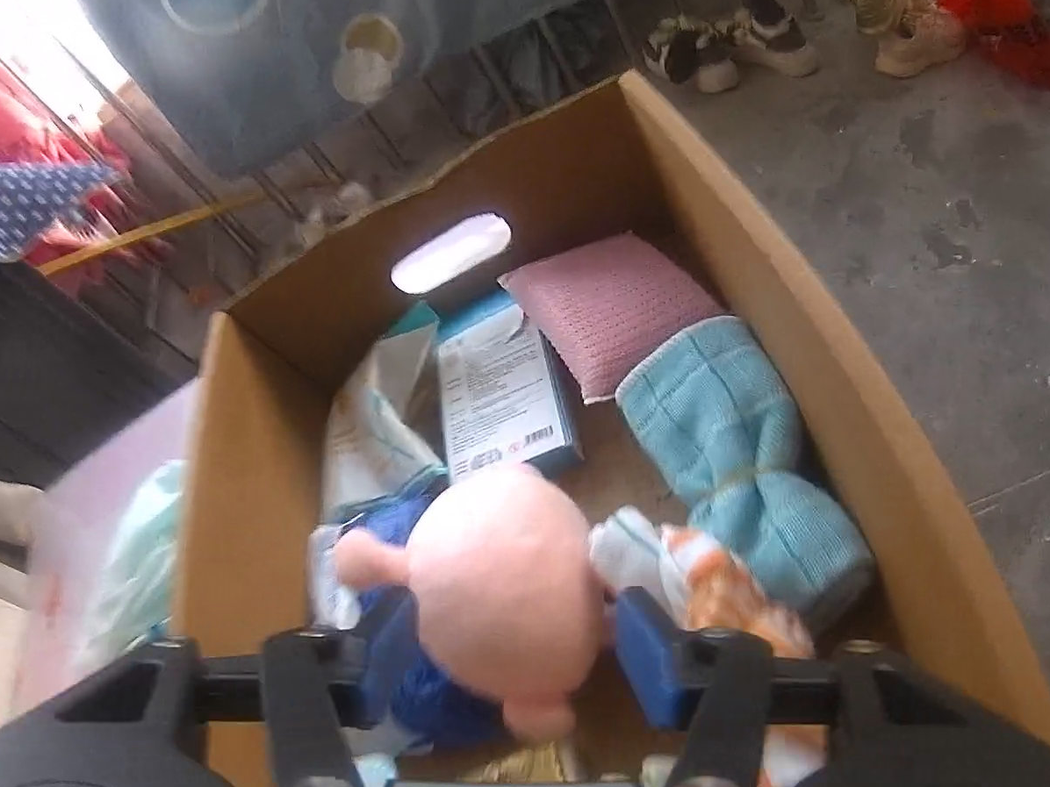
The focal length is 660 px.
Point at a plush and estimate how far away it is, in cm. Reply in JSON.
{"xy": [496, 568], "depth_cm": 23.8}
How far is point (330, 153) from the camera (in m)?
1.40
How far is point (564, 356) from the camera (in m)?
0.33
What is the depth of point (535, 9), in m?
1.08
